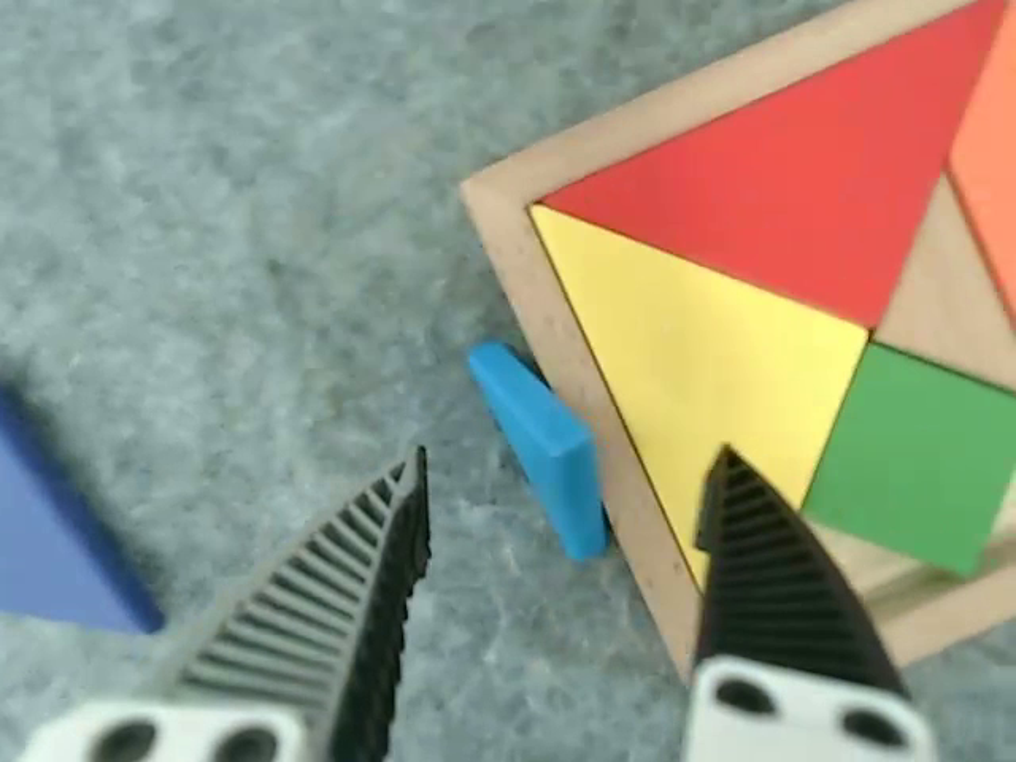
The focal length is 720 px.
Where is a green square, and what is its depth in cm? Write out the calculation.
Position in the image: (913, 461)
Edge pixels: (886, 546), (952, 372)
Size in the image = √((952 − 886)² + (546 − 372)²) = 186 px
Actual size ≈ 3.3 cm
Depth = focal length × actual size / size in the image = 720 × 3.3 / 186 = 12.8 cm
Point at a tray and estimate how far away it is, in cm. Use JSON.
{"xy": [548, 316], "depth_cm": 12.6}
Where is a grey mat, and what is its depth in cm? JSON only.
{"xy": [240, 240], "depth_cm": 13.4}
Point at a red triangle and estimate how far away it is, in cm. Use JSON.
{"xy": [780, 189], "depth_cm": 12.7}
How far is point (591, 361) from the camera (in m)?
0.127
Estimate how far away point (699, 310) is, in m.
0.127
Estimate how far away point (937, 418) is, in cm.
13.0
